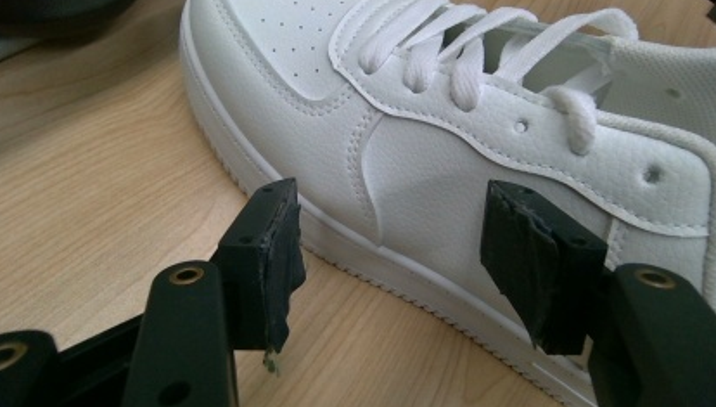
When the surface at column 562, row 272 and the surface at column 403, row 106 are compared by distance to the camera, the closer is the surface at column 562, row 272.
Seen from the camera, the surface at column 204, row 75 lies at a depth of 14.2cm.
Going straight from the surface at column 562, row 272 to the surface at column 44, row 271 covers 16.0cm.
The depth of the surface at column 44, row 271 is 12.9cm.
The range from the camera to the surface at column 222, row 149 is 15.3cm.
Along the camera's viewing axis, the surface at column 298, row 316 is 14.6cm out.
